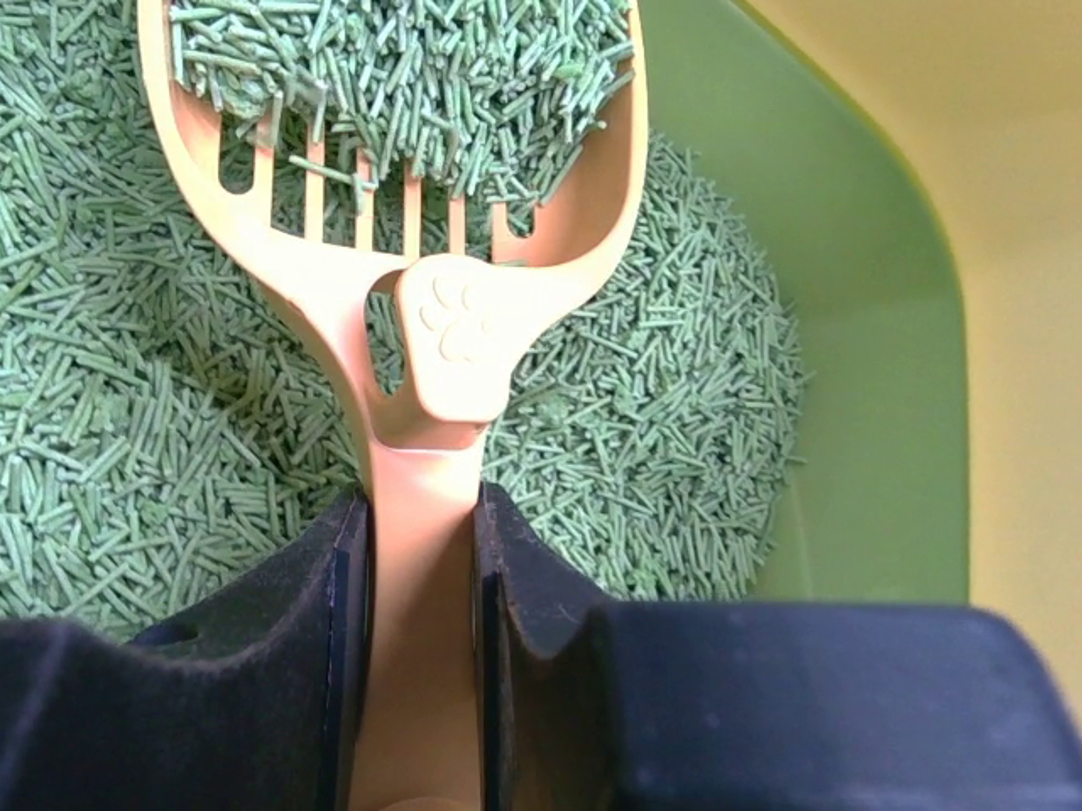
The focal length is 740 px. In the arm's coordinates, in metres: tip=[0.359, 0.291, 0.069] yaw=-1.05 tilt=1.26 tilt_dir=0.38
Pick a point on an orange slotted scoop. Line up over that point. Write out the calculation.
Orange slotted scoop: pixel (477, 308)
Spot straight below the gripper: (422, 499)
Error right in the picture ~ -0.006 m (as if seen from straight overhead; perspective puts the point's pixel right of the landing spot)
Error up in the picture ~ 0.021 m
Picture right, in the arm's axes = (cos(yaw), sin(yaw)) = (cos(-1.05), sin(-1.05)) = (0.498, -0.867)
Picture up, in the arm's axes = (-sin(yaw), cos(yaw)) = (0.867, 0.498)
Move = error right * picture right + error up * picture up = -0.006 * (0.498, -0.867) + 0.021 * (0.867, 0.498) = (0.015, 0.016) m
New position = tip + move = (0.359, 0.291) + (0.015, 0.016) = (0.374, 0.307) m
Length of the move = sqrt(0.015**2 + 0.016**2) = 0.022 m
Already lined up (within 0.02 m)? 0.022 >= 0.02, so no
